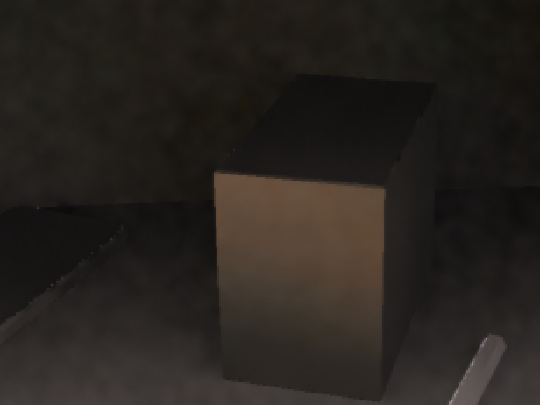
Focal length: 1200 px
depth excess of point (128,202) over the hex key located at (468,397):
18.2 cm.
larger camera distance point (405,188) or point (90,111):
Point (90,111).
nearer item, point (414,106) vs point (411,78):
Point (414,106).
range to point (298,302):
44.3 cm.
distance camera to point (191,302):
52.4 cm.
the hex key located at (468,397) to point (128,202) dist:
24.3 cm.
